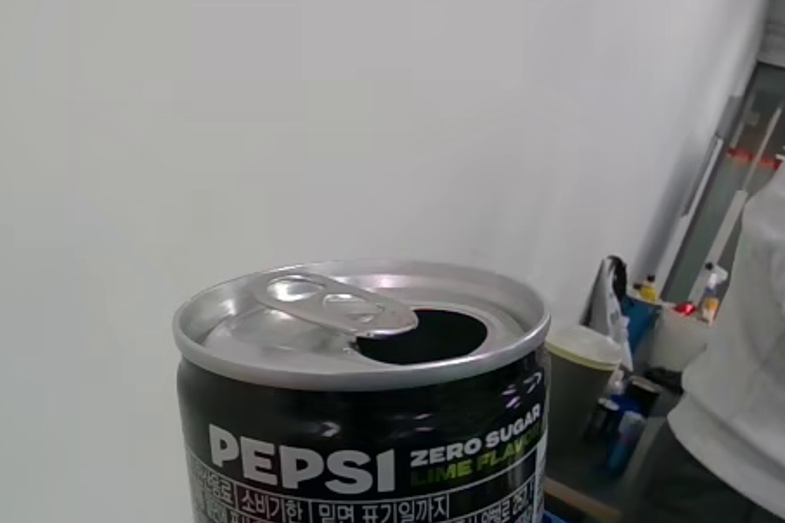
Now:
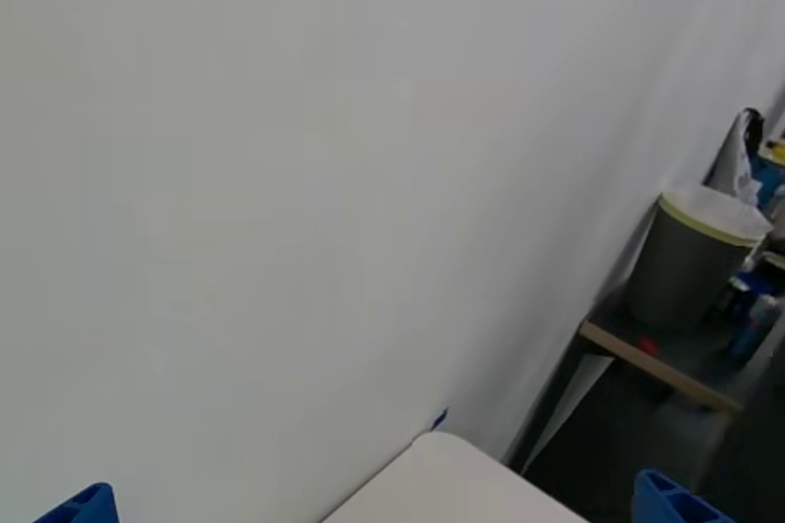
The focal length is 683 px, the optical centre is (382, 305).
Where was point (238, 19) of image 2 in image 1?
[146, 203]
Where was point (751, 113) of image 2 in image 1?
[614, 260]
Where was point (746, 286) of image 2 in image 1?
[616, 406]
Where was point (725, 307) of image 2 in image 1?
[600, 425]
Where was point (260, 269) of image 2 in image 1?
[162, 367]
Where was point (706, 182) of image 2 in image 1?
[584, 321]
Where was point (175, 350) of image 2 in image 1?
[98, 423]
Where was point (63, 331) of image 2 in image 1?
[22, 399]
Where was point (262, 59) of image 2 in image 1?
[162, 226]
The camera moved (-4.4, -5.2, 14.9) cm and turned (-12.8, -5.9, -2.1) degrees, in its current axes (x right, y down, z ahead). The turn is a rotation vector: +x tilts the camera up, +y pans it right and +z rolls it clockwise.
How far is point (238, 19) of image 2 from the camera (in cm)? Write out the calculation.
In image 1: (146, 203)
Lens distortion: small
Corrected for the turn = (146, 203) rotated by (12.8, 5.9, 2.1) degrees = (217, 37)
Disparity in x = 217 - 238 = -21 px
Pixels from centre = 217 - 382 = -165 px
Depth = (focal length · move right - pixels from centre · move ahead) / disparity = (683 · (-4.4) - (-165) · 14.9) / (-21) = (-3005.2 - (-2458.5)) / (-21) = -546.7 / (-21) = 26.0 cm
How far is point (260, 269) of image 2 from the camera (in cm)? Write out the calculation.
In image 1: (162, 367)
Lens distortion: small
Corrected for the turn = (162, 367) rotated by (12.8, 5.9, 2.1) degrees = (237, 207)
Disparity in y = 207 - 269 = -62 px
Pixels from centre = 207 - 305 = -98 px
Depth = (focal length · move down - pixels from centre · move ahead) / disparity = (683 · (-5.2) - (-98) · 14.9) / (-62) = (-3551.6 - (-1460.2)) / (-62) = -2091.4 / (-62) = 33.7 cm
